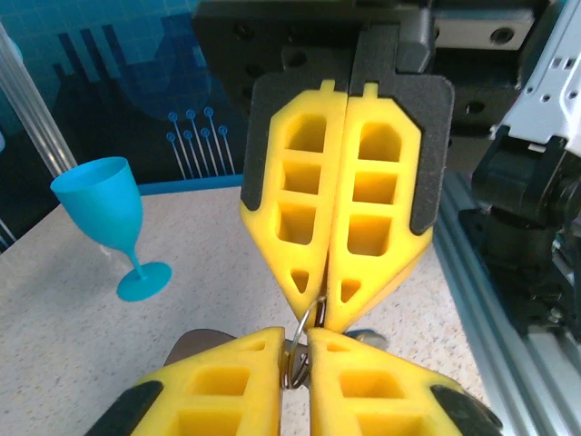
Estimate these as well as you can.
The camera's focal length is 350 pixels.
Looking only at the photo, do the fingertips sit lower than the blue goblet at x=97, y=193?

yes

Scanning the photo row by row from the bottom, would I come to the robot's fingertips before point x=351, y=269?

yes

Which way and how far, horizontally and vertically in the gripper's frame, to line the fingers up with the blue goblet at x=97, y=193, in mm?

left: 206 mm, then down: 70 mm

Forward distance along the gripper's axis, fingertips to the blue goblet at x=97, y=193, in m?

0.264 m

